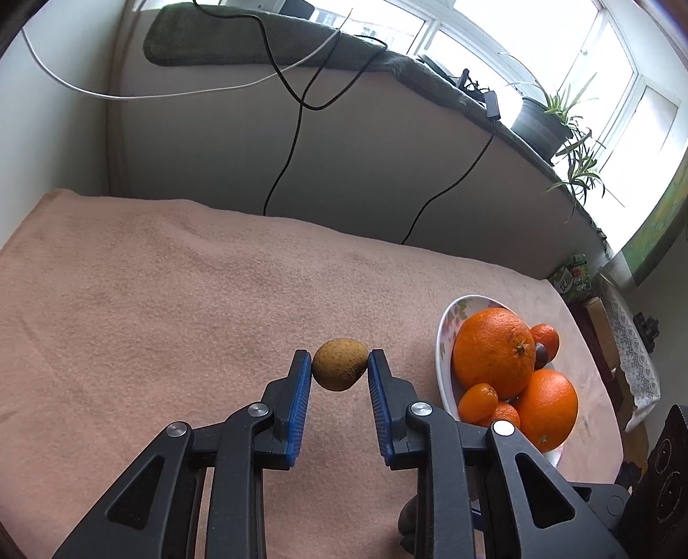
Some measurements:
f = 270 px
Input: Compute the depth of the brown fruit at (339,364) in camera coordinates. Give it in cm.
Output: 11.2 cm
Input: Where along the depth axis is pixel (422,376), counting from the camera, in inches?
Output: 7.4 in
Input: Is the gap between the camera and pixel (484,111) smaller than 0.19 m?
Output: nope
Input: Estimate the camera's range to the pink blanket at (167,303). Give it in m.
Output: 0.146 m
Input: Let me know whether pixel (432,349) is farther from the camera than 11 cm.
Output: yep
